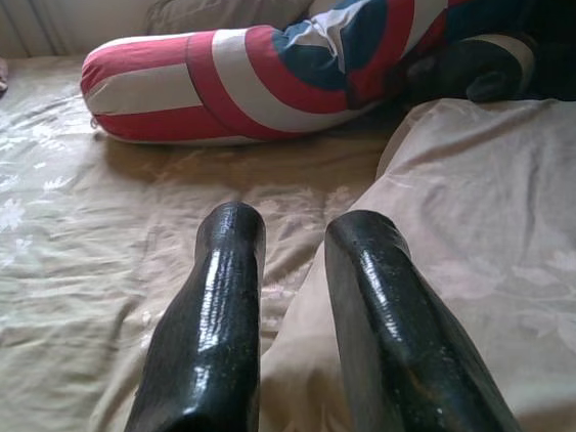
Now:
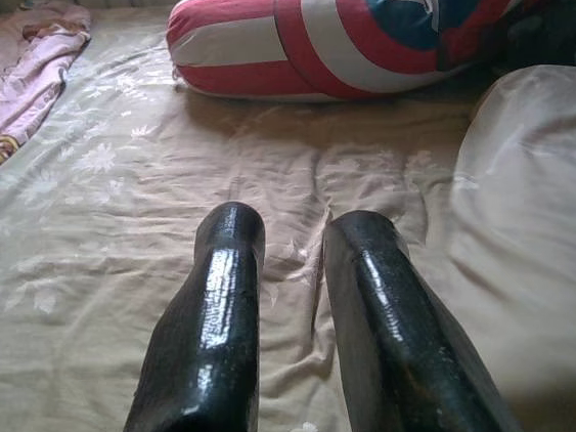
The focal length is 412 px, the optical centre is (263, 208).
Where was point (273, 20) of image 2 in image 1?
[185, 67]
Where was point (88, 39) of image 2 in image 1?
[3, 89]
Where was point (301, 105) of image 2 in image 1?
[222, 149]
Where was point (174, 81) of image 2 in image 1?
[93, 129]
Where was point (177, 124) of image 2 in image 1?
[94, 174]
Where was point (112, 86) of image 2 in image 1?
[26, 137]
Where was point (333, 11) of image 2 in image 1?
[243, 57]
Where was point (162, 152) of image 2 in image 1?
[76, 204]
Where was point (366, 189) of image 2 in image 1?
[286, 230]
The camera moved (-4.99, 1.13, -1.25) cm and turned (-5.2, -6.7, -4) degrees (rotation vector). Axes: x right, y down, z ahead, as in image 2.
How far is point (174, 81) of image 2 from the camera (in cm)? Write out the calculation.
In image 1: (93, 129)
Lens distortion: small
Corrected for the turn = (93, 129) rotated by (5.2, 6.7, 4) degrees = (151, 83)
Disparity in x = 151 - 174 = -23 px
Pixels from centre = 151 - 263 = -112 px
Depth = (focal length * move right - pixels from centre * move ahead) / disparity = (412 * (-4.99) - (-112) * (-1.25)) / (-23) = (-2055.88 - 140) / (-23) = -2195.88 / (-23) = 95.5 cm
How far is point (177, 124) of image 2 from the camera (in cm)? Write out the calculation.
In image 1: (94, 174)
Lens distortion: small
Corrected for the turn = (94, 174) rotated by (5.2, 6.7, 4) degrees = (150, 128)
Disparity in x = 150 - 177 = -27 px
Pixels from centre = 150 - 263 = -113 px
Depth = (focal length * move right - pixels from centre * move ahead) / disparity = (412 * (-4.99) - (-113) * (-1.25)) / (-27) = (-2055.88 - 141.25) / (-27) = -2197.13 / (-27) = 81.4 cm
